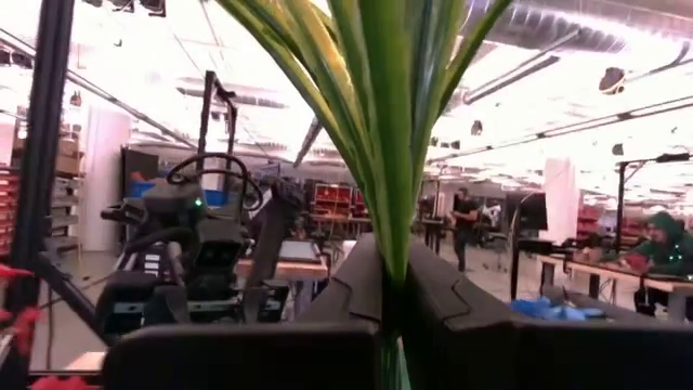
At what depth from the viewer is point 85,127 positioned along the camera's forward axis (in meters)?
4.772

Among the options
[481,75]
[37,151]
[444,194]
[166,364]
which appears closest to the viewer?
[166,364]

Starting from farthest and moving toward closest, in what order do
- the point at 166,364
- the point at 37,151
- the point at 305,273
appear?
the point at 305,273 → the point at 37,151 → the point at 166,364

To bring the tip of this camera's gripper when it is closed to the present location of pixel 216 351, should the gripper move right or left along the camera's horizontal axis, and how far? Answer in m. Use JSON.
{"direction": "left", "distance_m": 0.023}

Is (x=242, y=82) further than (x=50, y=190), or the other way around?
(x=242, y=82)

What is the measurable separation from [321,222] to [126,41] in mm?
3393

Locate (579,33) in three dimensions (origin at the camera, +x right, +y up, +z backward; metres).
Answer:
(1.972, 1.342, -2.940)

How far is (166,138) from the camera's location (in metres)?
5.181

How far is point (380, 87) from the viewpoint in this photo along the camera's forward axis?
0.239 feet

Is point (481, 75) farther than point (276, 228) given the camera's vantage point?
Yes

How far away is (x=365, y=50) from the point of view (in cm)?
7.1

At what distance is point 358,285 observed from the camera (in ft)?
0.237

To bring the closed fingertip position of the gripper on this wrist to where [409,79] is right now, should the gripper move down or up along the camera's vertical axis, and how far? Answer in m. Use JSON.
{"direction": "up", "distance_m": 0.044}

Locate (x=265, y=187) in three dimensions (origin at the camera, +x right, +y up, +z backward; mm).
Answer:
(-143, 9, -636)

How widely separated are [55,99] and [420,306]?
29.23 inches

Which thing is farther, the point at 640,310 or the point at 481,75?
the point at 481,75

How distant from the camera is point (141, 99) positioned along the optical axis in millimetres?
4826

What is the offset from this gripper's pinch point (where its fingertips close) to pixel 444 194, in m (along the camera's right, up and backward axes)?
(1.535, -0.005, -5.399)

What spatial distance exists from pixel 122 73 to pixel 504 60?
15.672ft

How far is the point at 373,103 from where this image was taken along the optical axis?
0.075m

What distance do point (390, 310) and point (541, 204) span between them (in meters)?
4.119

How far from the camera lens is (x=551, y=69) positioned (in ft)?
12.313

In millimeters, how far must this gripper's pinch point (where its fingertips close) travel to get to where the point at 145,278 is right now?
305

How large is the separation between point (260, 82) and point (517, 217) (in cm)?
381.5

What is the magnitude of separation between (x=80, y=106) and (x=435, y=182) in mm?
5183

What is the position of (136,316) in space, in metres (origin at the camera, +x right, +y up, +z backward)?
(-0.195, -0.116, -0.329)

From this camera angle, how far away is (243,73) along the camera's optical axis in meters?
4.880
